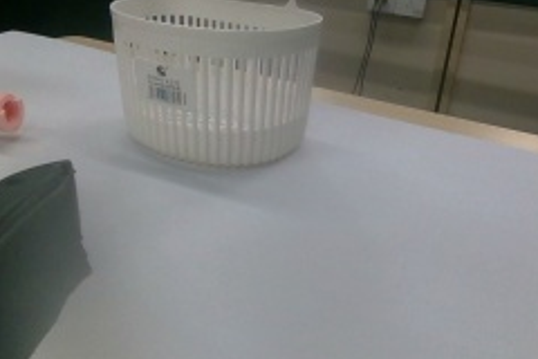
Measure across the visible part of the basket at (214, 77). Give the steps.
True size ≈ 14.4 cm
Edge pixels: (119, 65), (319, 38)
Apparent size = √((319 − 119)² + (65 − 38)²) = 202 px
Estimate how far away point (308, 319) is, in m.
0.224
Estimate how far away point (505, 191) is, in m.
0.340
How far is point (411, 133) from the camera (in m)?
0.426
